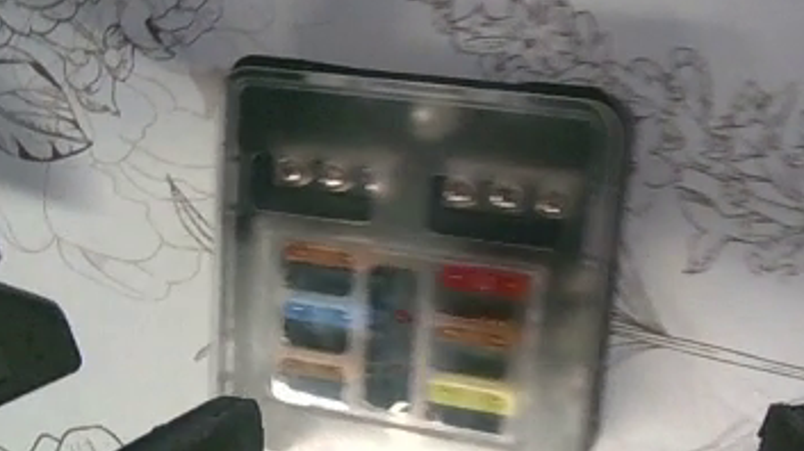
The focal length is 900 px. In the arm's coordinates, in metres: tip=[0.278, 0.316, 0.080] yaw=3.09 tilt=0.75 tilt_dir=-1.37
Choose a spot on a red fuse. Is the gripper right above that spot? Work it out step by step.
Red fuse: pixel (458, 276)
Going straight down, the gripper lands at: (540, 373)
Error right in the image ≈ -0.017 m
Error up in the image ≈ 0.020 m
Image right, in the arm's axes = (cos(yaw), sin(yaw)) = (cos(3.09), sin(3.09)) = (-0.999, 0.052)
Image up, in the arm's axes = (-sin(yaw), cos(yaw)) = (-0.052, -0.999)
Move = error right × image right + error up × image up = -0.017 × (-0.999, 0.052) + 0.020 × (-0.052, -0.999) = (0.016, -0.021) m
Target = tip + move = (0.278, 0.316) + (0.016, -0.021) = (0.294, 0.295) m
Distance to move = √(0.016² + (-0.021)²) = 0.026 m
Lined up (within 0.02 m)? 0.026 ≥ 0.02, so no
